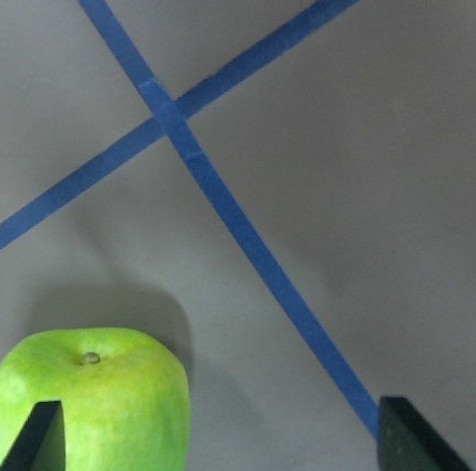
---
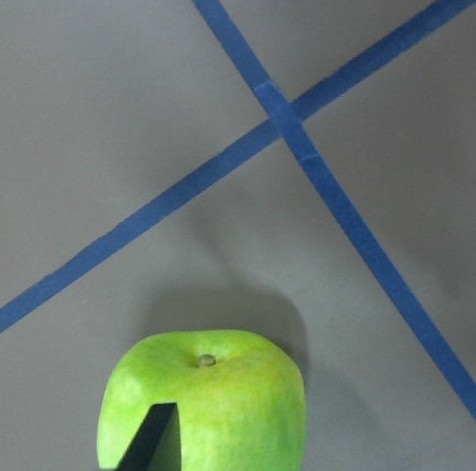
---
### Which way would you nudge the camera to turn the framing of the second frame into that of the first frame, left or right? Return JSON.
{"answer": "right"}

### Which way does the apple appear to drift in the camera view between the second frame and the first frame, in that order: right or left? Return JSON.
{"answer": "left"}

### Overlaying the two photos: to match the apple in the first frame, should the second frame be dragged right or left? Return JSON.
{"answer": "left"}

